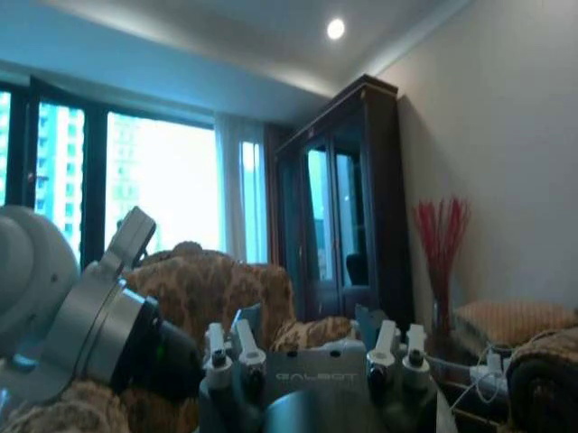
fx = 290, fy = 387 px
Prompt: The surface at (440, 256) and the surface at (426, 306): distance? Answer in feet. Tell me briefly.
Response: I'd say 1.4 ft.

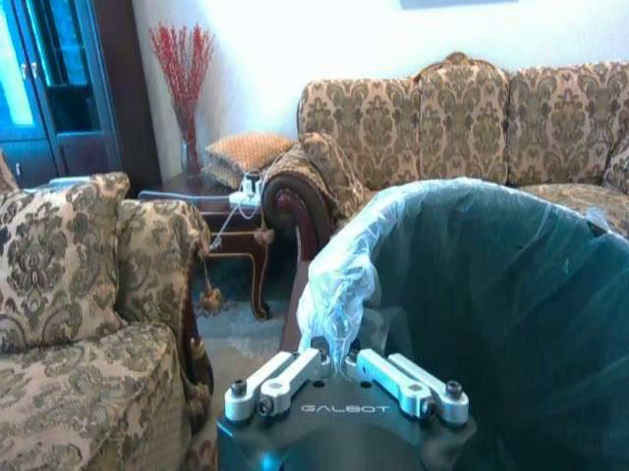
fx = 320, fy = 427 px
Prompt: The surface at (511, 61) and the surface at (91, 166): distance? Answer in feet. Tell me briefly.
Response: I'd say 9.3 ft.

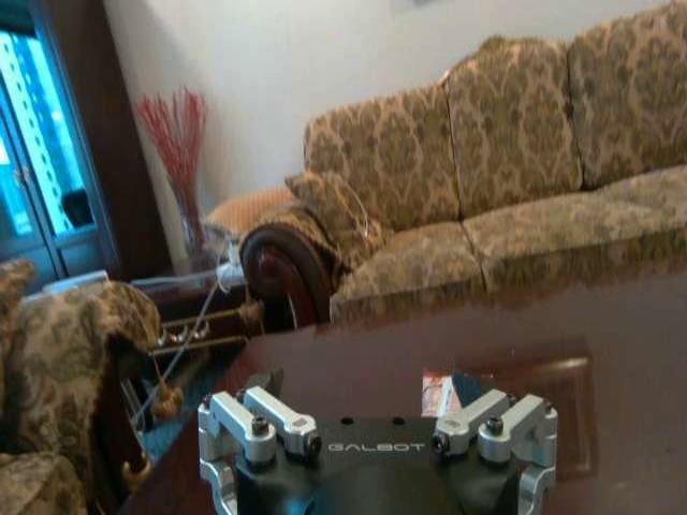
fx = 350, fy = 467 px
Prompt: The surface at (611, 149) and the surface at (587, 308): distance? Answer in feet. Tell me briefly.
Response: I'd say 4.1 ft.

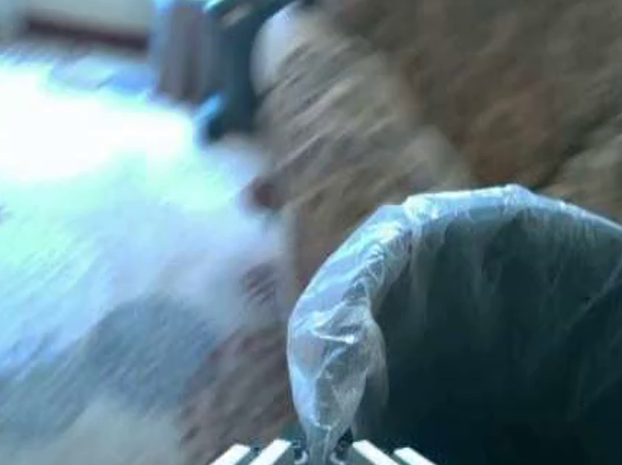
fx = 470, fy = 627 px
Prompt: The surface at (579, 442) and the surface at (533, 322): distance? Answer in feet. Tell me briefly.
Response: I'd say 0.2 ft.

